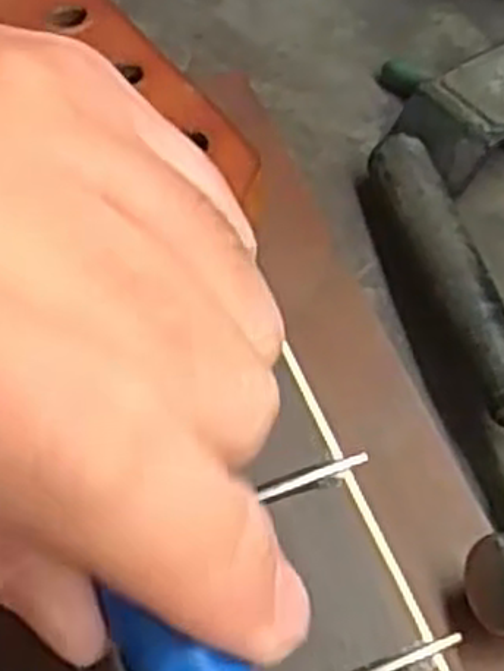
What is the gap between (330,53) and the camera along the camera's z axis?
1.375 ft

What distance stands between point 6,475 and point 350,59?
33.3 cm

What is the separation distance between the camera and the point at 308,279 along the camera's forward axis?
13.27 inches

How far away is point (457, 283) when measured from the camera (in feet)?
1.094

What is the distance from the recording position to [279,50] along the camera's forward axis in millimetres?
420

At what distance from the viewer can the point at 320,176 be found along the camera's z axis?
1.282 ft

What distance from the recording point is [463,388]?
1.091ft

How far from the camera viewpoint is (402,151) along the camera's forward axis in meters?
0.367

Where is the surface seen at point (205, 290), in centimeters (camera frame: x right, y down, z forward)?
(-0.7, -0.7, 15.5)

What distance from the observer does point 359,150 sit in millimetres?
396

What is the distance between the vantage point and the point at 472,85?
1.247 feet

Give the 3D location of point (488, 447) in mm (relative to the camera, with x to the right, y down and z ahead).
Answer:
(75, 35, 337)

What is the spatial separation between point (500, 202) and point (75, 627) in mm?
278

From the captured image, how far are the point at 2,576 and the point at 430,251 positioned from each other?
222 mm

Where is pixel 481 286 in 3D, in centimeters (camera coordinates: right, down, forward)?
(7.2, -1.6, 33.1)
